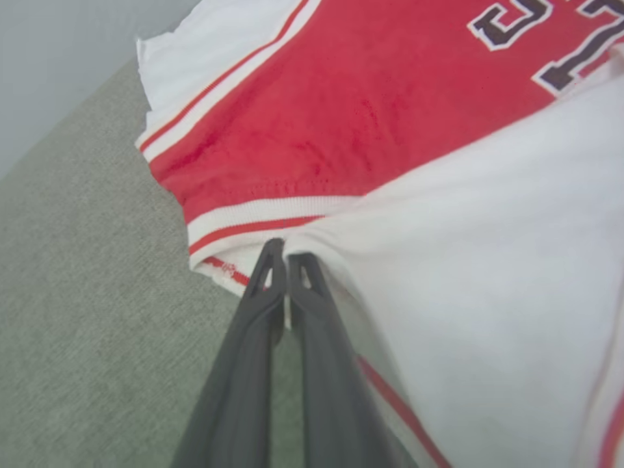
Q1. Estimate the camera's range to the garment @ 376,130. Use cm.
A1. That's 13.6 centimeters.

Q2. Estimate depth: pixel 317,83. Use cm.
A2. Estimated at 15.3 centimeters.

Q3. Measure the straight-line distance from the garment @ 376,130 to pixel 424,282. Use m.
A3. That's roughly 0.067 meters.

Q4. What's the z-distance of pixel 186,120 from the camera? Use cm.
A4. It's 15.7 centimeters away.

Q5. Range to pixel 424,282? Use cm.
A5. Estimated at 10.7 centimeters.

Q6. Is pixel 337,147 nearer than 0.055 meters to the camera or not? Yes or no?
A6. No

